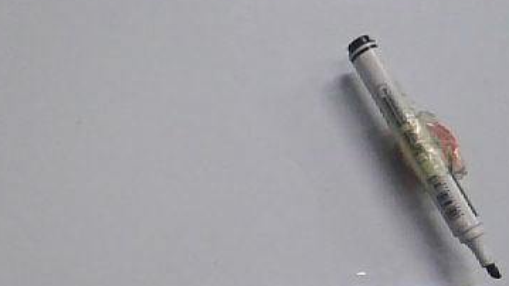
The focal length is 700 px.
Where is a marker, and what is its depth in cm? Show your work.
Location: (411, 126)
Edges: (359, 36), (482, 233)
Apparent size = √((482 − 359)² + (233 − 36)²) = 232 px
Physical size ≈ 11.5 cm
Depth = focal length × physical size / apparent size = 700 × 11.5 / 232 = 34.7 cm
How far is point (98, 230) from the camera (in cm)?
34.7
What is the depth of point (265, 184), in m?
0.357
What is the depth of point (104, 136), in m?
0.359
